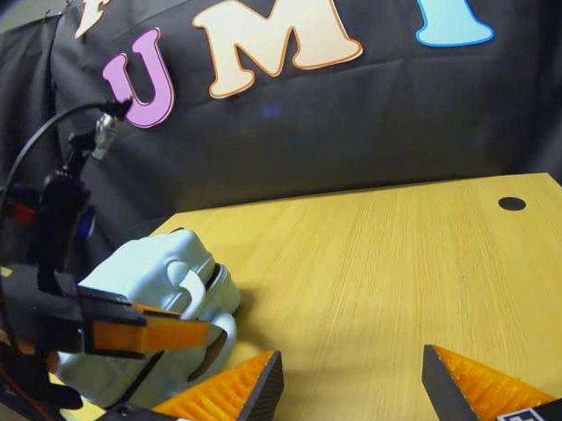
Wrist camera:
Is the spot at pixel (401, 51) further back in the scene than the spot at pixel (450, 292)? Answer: Yes
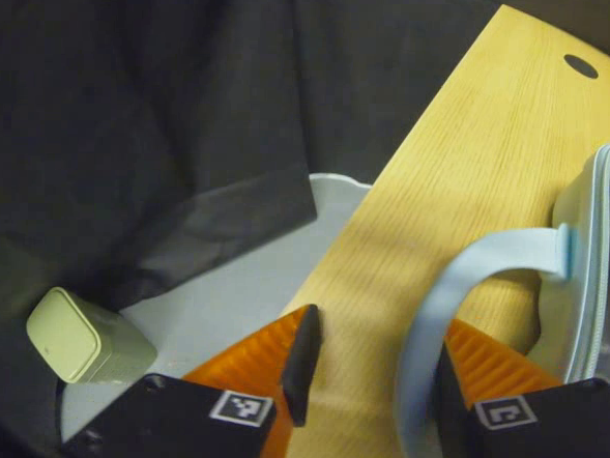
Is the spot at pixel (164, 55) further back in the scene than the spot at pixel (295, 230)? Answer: No
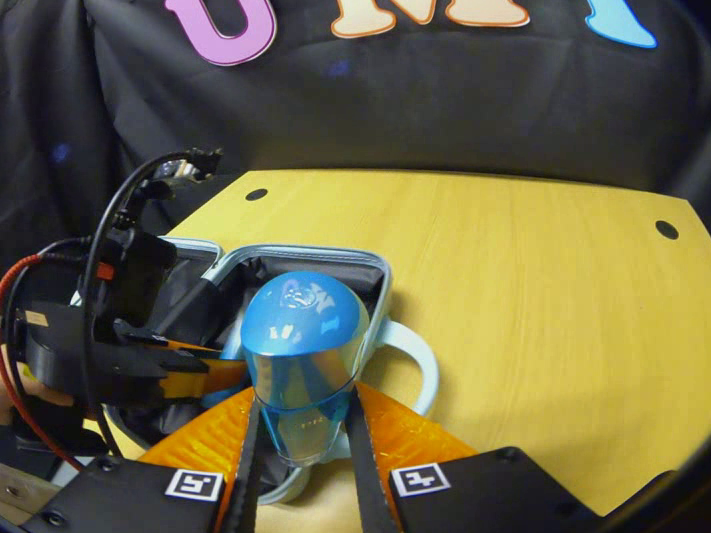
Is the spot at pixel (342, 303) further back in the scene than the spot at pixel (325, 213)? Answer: No
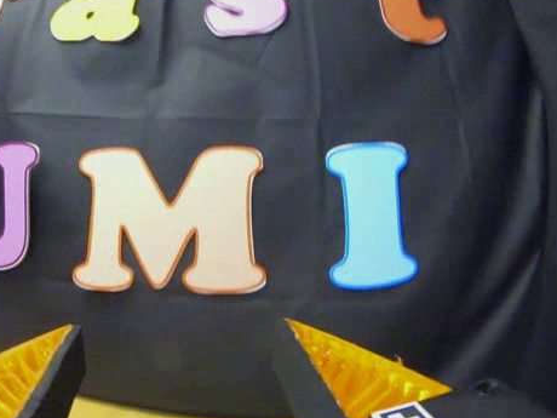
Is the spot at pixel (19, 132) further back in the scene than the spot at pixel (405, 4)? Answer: No
